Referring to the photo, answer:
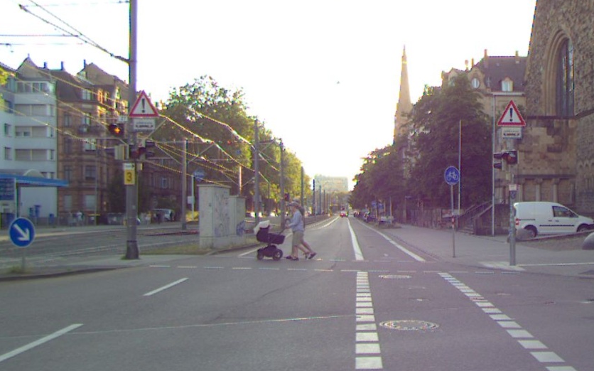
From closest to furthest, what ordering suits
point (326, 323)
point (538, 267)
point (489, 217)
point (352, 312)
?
point (326, 323)
point (352, 312)
point (538, 267)
point (489, 217)

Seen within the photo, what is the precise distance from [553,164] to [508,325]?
3487 cm

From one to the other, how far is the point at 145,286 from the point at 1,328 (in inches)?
154

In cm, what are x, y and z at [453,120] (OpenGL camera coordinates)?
(1244, 494, -5415)

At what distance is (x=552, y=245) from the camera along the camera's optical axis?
23.0m

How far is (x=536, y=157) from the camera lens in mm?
40444

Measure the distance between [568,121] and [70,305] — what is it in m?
36.2

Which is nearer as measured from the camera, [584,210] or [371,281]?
[371,281]

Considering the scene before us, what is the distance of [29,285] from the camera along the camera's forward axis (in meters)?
12.9

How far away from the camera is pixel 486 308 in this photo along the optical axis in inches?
374

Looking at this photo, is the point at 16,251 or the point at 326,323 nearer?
the point at 326,323

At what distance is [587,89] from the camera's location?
37.7 m

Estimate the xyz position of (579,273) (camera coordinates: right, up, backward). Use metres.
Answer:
(6.59, -1.95, -15.47)

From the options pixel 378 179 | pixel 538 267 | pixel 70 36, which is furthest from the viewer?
pixel 378 179

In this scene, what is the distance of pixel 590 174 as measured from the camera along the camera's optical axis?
37.9 meters

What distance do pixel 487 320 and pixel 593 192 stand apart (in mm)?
31503

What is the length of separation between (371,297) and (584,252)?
11.8m

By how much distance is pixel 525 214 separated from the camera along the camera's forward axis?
32985 millimetres

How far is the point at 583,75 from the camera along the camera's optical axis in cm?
3831

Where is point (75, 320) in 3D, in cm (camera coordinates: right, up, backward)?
(-266, -160, -911)

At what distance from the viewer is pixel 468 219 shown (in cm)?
4546

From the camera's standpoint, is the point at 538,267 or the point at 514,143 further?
the point at 514,143

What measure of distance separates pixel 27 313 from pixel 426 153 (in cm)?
4761
